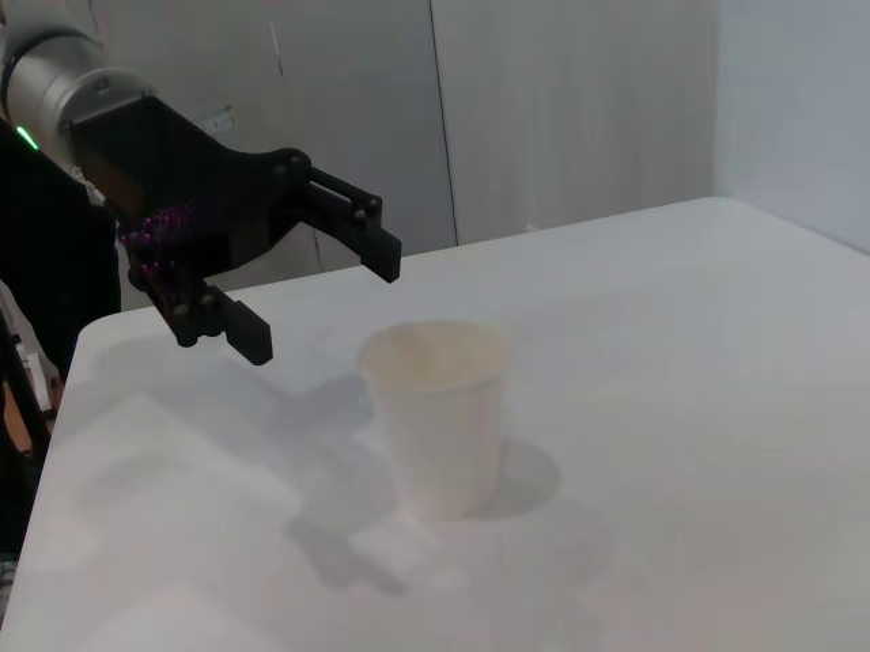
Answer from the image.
How far does the cup extend at its longest? No need to be exact. Reply in plain English.
It's about 0.10 m long.

What distance is the cup from the camera at? No need to be exact. Reply in plain English.
Looks like 0.37 m.

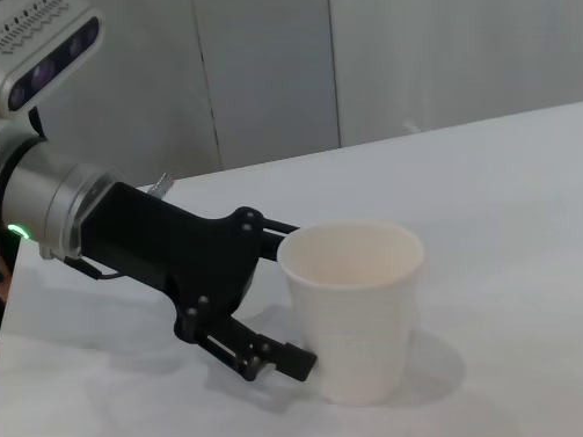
What distance is the cup from the camera at? No need to be exact. Reply in plain English.
Looks like 0.34 m.

